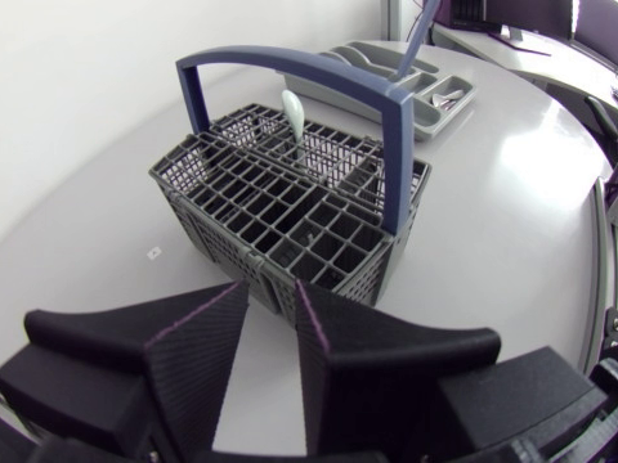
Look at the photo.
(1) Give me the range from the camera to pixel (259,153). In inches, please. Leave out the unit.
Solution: 9.6
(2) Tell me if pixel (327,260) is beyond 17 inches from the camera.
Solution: No
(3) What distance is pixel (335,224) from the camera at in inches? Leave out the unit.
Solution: 7.5
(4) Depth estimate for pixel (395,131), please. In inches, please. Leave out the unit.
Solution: 5.1
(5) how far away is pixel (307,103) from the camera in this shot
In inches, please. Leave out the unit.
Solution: 21.2
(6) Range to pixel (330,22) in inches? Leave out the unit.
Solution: 35.3
